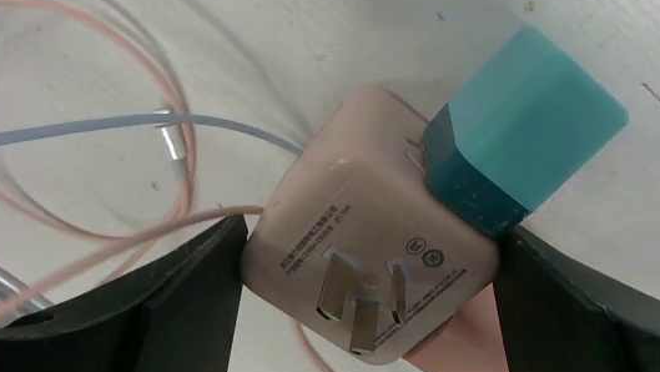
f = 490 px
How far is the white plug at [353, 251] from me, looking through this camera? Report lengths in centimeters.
The white plug at [353, 251] sits about 13.0 centimeters away.
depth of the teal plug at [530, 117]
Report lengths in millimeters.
Maybe 115 millimeters.
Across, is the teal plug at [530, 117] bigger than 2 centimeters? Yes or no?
yes
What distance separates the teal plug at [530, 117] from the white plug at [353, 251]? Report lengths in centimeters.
approx 5.6 centimeters
